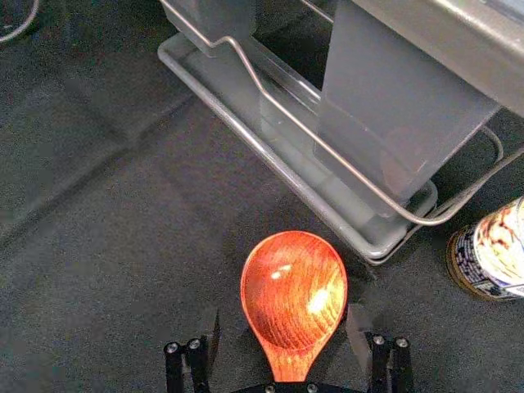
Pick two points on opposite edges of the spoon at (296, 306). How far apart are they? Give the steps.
True size ≈ 5.7 cm
Edges: (242, 306), (344, 306)
Size in the image = 344 - 242 = 102 px
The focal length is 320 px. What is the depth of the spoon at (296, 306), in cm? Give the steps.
Depth = focal length × true size / size in the image = 320 × 5.7 / 102 = 17.9 cm
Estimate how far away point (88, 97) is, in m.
0.265
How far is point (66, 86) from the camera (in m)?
0.270
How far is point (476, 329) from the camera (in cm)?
19.0
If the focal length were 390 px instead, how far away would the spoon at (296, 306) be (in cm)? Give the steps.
Depth = focal length × true size / size in the image = 390 × 5.7 / 102 = 21.8 cm
